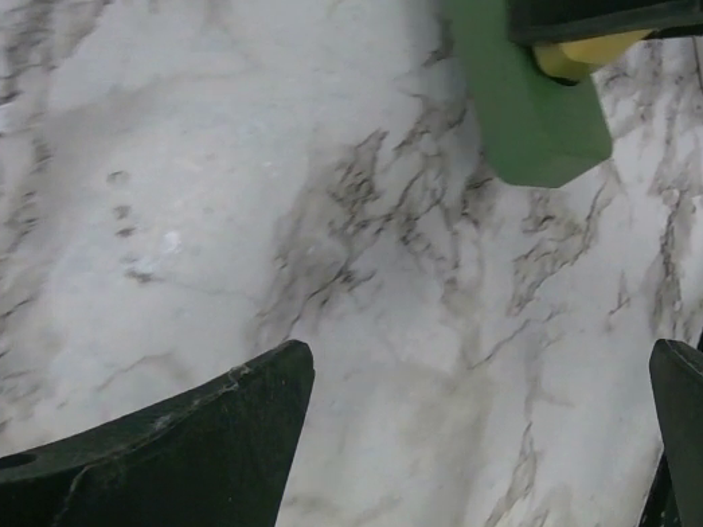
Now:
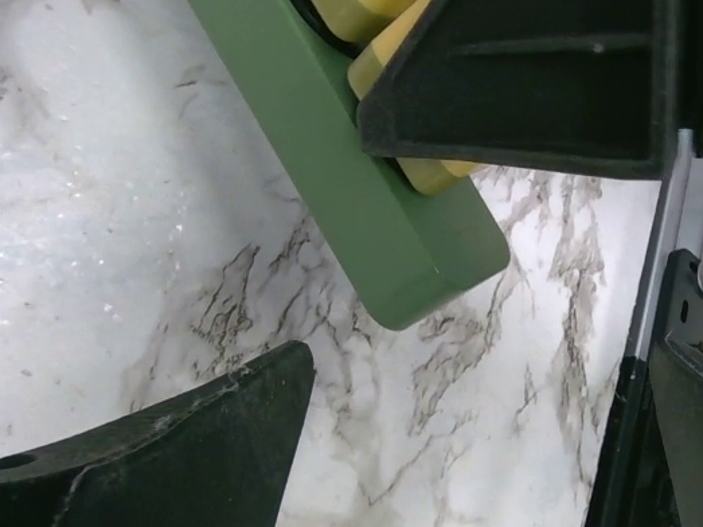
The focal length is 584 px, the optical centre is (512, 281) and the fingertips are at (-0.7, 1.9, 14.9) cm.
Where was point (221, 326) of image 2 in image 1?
[352, 194]
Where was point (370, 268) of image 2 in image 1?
[502, 136]
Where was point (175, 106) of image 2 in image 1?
[325, 8]
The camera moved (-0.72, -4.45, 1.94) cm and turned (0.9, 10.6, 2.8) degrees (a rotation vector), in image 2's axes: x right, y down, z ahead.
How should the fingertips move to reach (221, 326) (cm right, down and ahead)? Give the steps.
Same point in image 1: (352, 194)
Lens distortion: small
Corrected for the turn = (352, 194) rotated by (-0.9, -10.6, -2.8) degrees = (224, 209)
Shift in y = 209 - 326 = -117 px
Pixels from centre = 209 - 281 = -72 px
Depth = (focal length * move down - pixels from centre * move ahead) / shift = (584 * (-4.45) - (-72) * 1.94) / (-117) = (-2598.8 - (-139.68)) / (-117) = -2459.12 / (-117) = 21.0 cm
Right of the camera = (x - centre x) * depth / focal length = (221 - 512) * 21.0 / 584 = -10.5 cm
Down from the camera = (y - centre y) * depth / focal length = (326 - 281) * 21.0 / 584 = 1.6 cm
Offset = (right, down, depth) - fingertips = (-10.5, 1.6, 21.0) - (-0.7, 1.9, 14.9) = (-9.8, -0.3, 6.1) cm
Would closing now pinch that exact spot? no
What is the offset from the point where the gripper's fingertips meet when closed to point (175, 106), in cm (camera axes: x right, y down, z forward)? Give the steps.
Same point in image 1: (325, 8)
Lens distortion: small
Corrected for the turn = (325, 8) rotated by (-0.9, -10.6, -2.8) degrees = (184, 10)
Shift in y = 10 - 106 = -96 px
Pixels from centre = 10 - 281 = -271 px
Depth = (focal length * move down - pixels from centre * move ahead) / shift = (584 * (-4.45) - (-271) * 1.94) / (-96) = (-2598.8 - (-525.74)) / (-96) = -2073.06 / (-96) = 21.6 cm
Right of the camera = (x - centre x) * depth / focal length = (175 - 512) * 21.6 / 584 = -12.5 cm
Down from the camera = (y - centre y) * depth / focal length = (106 - 281) * 21.6 / 584 = -6.5 cm
Offset = (right, down, depth) - fingertips = (-12.5, -6.5, 21.6) - (-0.7, 1.9, 14.9) = (-11.8, -8.4, 6.7) cm
Would closing now pinch that exact spot? no
